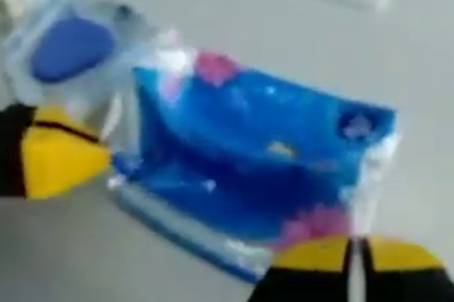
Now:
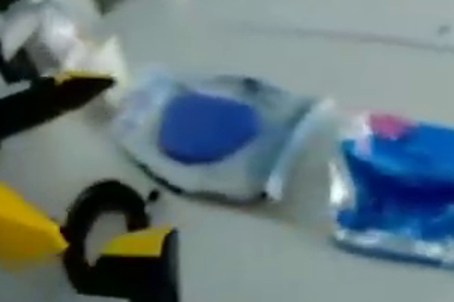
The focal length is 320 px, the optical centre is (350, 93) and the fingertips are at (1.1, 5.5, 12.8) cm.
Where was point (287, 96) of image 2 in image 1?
[142, 25]
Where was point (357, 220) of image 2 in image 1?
[137, 170]
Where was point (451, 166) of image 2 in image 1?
[271, 132]
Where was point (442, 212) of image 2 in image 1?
[242, 193]
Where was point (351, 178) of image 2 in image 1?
[138, 115]
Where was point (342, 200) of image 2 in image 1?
[128, 141]
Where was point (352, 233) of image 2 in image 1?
[127, 185]
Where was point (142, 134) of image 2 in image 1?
[22, 51]
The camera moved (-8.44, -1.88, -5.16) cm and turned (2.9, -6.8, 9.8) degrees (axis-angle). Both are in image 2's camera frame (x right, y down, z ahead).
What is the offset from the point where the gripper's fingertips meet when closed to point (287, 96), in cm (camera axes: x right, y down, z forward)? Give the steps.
In image 1: (142, 25)
Lens distortion: too large to triangulate
Depth ≈ 28.3 cm
Right of the camera = (x − centre x) × depth ÷ focal length = (287 − 350) × 28.3 ÷ 320 = -5.6 cm
Down from the camera = (y − centre y) × depth ÷ focal length = (96 − 93) × 28.3 ÷ 320 = 0.3 cm
From the fingertips = (right, down, depth) − fingertips = (-5.6, 0.3, 28.3) − (1.1, 5.5, 12.8) = (-6.7, -5.2, 15.5) cm
Would the fingertips close on that exact spot? no
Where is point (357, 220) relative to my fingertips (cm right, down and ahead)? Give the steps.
In image 1: (137, 170)
Lens distortion: too large to triangulate
Depth ≈ 19.1 cm
Right of the camera ≈ 0.4 cm
Down from the camera ≈ 8.0 cm
From the fingertips = (right, down, depth) − fingertips = (0.4, 8.0, 19.1) − (1.1, 5.5, 12.8) = (-0.7, 2.5, 6.3) cm
Would the fingertips close on that exact spot? no
